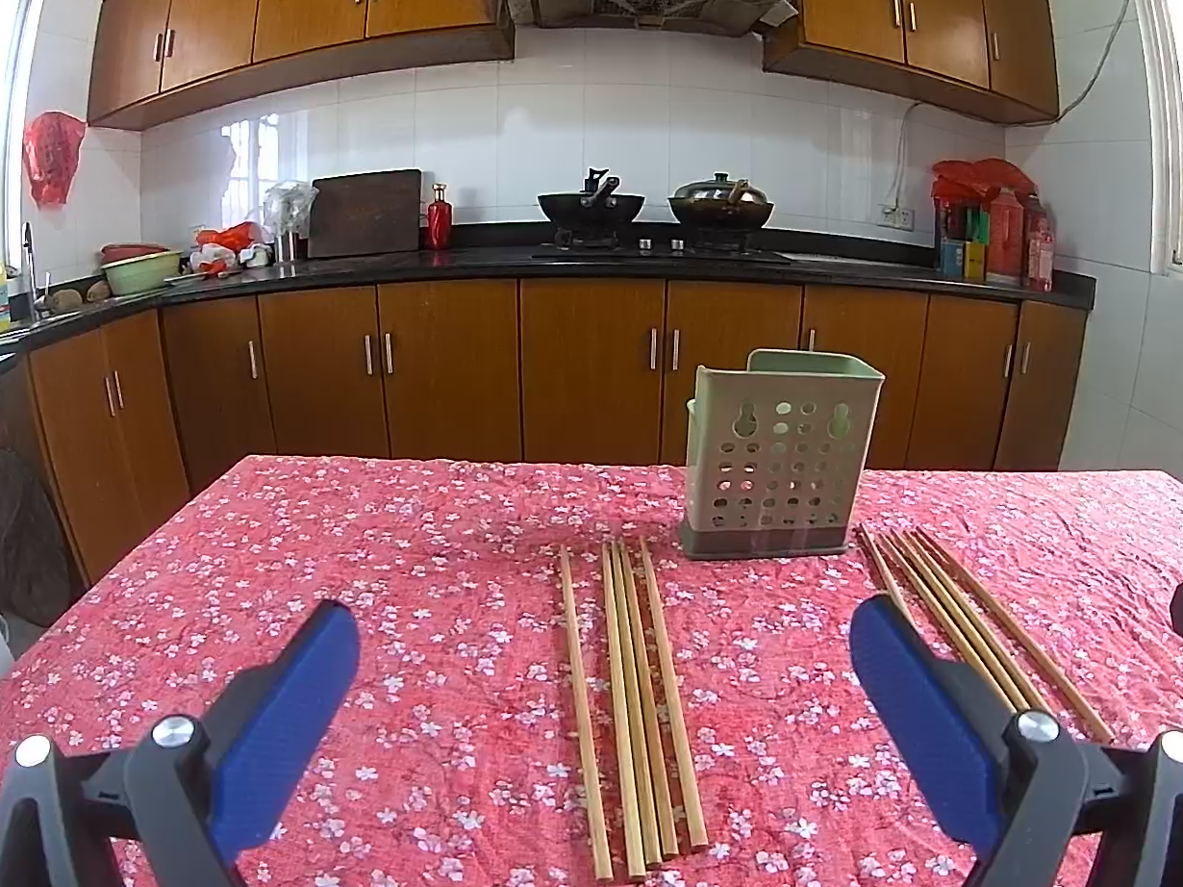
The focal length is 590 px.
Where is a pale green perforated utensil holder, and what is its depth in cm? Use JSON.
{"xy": [779, 432], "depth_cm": 39.2}
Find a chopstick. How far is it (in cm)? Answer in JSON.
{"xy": [656, 605], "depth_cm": 36.7}
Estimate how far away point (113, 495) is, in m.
1.195
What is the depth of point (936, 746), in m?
0.075
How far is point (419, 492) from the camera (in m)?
0.516
